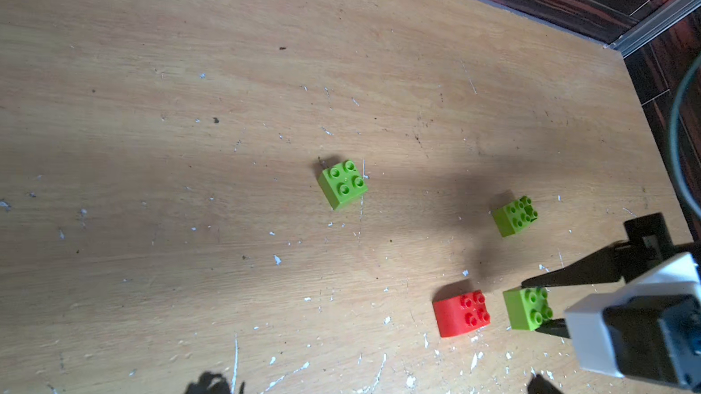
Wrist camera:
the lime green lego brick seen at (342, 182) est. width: 4 centimeters
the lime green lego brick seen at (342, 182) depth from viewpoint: 27 centimeters
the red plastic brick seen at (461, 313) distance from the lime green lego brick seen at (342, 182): 16 centimeters
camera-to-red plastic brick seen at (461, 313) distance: 28 centimeters
